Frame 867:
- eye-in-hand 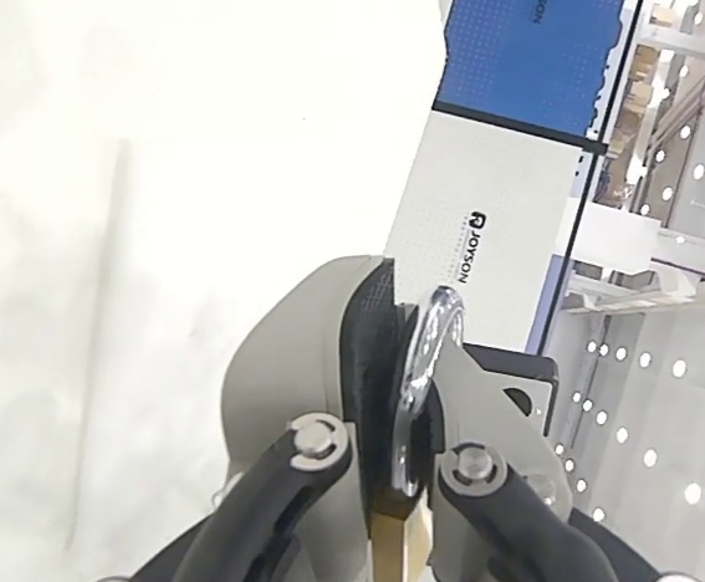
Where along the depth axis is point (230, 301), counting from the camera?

Approx. 0.37 m

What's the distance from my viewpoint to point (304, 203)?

Approx. 0.44 m

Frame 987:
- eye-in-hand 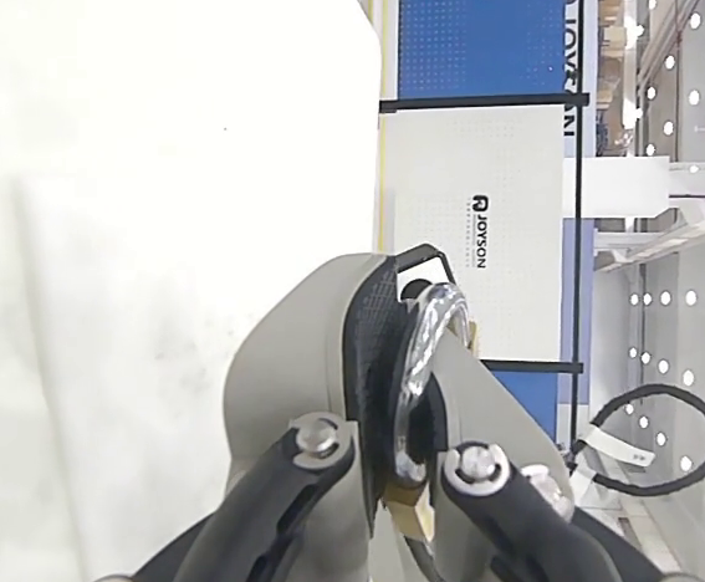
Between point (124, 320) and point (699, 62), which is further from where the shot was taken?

Point (699, 62)

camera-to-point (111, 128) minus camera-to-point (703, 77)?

Approx. -5.75 m

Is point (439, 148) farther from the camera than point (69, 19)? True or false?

True

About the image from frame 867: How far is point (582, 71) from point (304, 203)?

Approx. 3.13 m

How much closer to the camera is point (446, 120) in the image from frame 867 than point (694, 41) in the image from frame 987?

3.04 m

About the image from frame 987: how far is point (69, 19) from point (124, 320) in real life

Approx. 0.14 m

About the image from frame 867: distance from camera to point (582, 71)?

Approx. 3.09 m

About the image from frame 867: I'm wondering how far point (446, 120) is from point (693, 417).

Approx. 4.78 m

